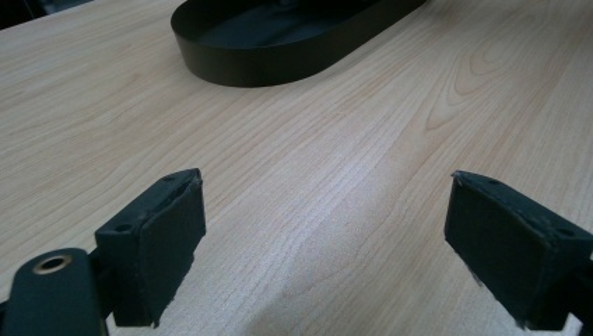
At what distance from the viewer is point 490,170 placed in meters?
0.159

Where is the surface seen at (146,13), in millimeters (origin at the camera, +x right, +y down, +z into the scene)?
(-180, -185, 360)

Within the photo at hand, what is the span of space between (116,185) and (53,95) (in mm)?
139

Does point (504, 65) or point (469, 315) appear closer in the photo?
point (469, 315)

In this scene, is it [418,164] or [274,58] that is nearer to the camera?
[418,164]

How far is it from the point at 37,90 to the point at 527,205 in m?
0.339

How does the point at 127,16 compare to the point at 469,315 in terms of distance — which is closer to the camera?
the point at 469,315

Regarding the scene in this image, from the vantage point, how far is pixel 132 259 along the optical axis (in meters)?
0.063

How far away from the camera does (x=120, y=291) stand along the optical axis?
0.065 m

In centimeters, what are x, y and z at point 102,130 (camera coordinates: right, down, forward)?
(-13.5, -2.6, 21.0)

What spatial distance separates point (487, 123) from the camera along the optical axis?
0.600 feet

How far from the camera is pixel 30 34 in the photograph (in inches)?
13.49

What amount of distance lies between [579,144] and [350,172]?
12.8 cm

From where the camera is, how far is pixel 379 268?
5.07 inches

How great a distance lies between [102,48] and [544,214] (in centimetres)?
36.7

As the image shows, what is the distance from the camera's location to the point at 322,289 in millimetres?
125

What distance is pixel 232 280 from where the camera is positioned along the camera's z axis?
0.130 metres
